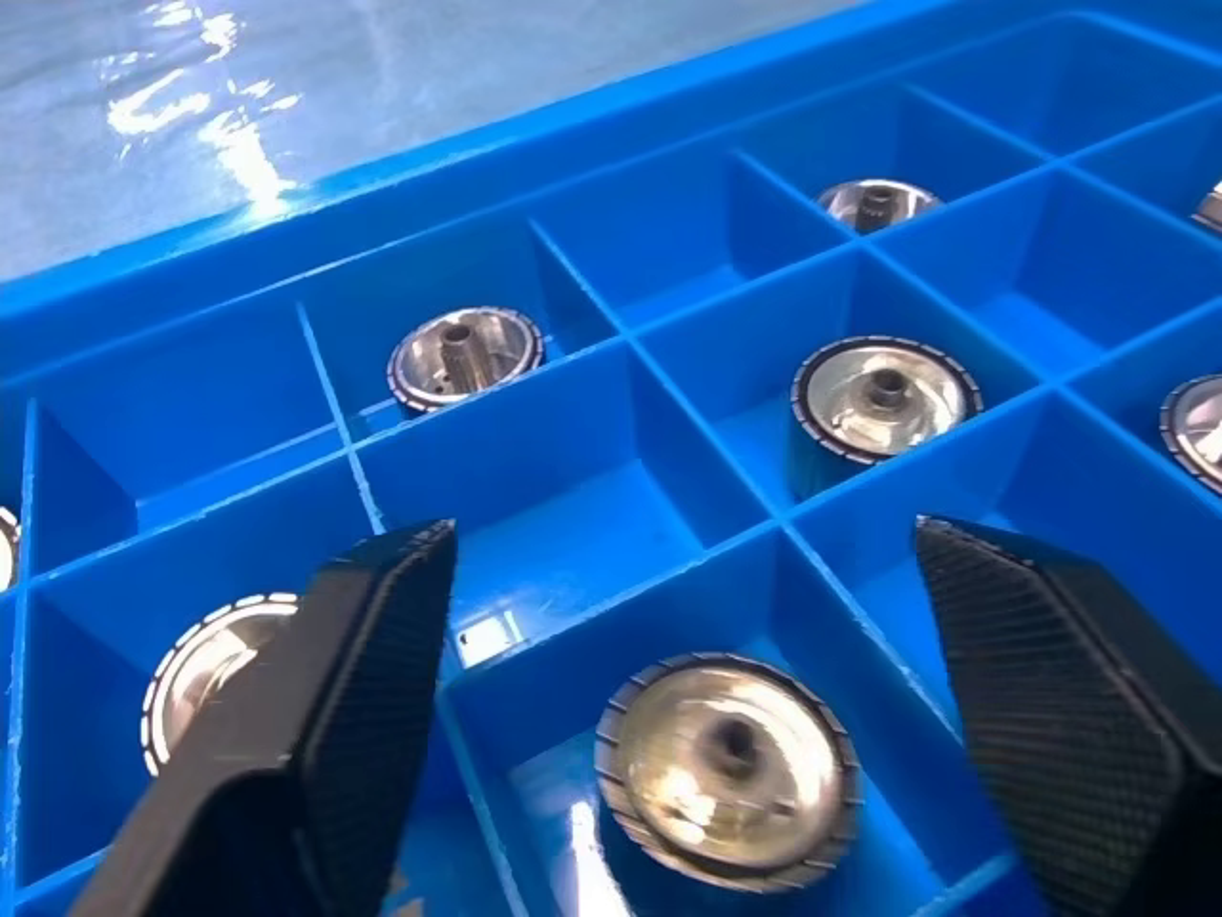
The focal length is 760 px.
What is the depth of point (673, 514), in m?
0.16
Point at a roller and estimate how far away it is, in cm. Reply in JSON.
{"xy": [726, 770], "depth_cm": 10.9}
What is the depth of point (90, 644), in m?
0.13
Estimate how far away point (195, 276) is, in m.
0.15
